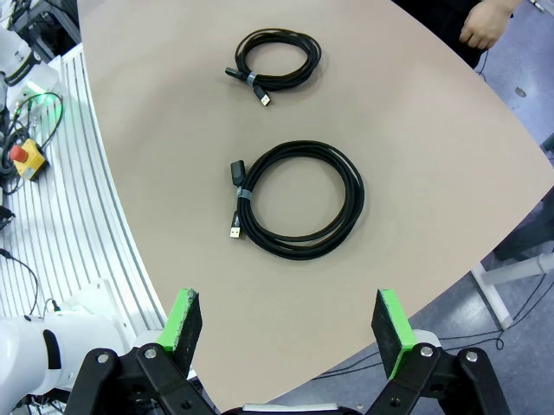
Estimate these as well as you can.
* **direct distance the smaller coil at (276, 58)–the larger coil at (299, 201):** 24.9 cm
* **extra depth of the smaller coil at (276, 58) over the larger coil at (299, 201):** 7.5 cm
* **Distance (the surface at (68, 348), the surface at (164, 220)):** 25.6 cm
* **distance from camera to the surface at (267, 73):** 45.4 cm
